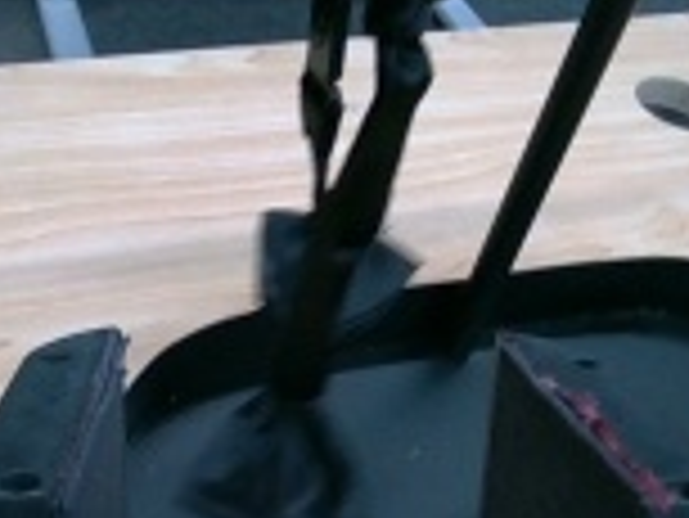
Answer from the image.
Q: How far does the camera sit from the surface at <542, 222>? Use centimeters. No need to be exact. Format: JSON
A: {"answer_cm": 45}
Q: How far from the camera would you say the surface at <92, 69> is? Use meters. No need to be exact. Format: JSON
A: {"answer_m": 0.47}
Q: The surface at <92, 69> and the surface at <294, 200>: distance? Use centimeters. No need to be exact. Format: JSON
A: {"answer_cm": 13}
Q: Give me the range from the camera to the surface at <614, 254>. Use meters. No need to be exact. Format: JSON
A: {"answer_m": 0.45}
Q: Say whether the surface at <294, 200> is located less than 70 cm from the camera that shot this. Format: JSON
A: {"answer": true}
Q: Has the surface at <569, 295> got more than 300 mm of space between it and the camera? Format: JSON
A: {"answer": true}
